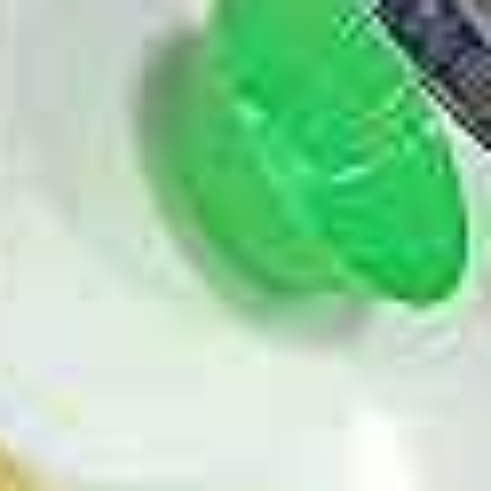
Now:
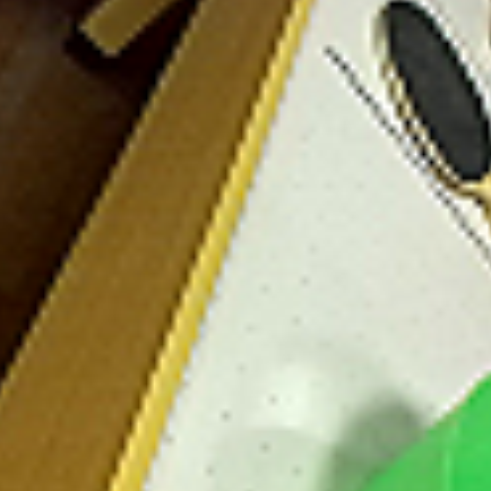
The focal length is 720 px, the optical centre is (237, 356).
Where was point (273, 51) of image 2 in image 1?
out of view
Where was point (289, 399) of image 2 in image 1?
[81, 33]
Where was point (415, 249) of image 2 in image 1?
out of view
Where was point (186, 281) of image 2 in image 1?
out of view
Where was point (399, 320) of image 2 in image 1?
out of view
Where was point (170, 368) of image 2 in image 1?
out of view
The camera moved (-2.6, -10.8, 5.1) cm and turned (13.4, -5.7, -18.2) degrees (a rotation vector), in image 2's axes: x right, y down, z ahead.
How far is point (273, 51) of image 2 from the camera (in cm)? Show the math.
Same point in image 1: out of view, so can't triangulate
Estimated depth ≈ 39.8 cm
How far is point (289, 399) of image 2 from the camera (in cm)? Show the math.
Same point in image 1: (81, 33)
Lens distortion: small
Corrected for the turn = (81, 33) rotated by (-13.4, 5.7, 18.2) degrees = (236, 201)
Disparity in y = 201 − 399 = -198 px
Pixels from centre = 201 − 356 = -155 px
Depth = (focal length × move down − pixels from centre × move ahead) / disparity = (720 × (-10.8) − (-155) × 5.1) / (-198) = (-7776 − (-790.5)) / (-198) = -6985.5 / (-198) = 35.3 cm
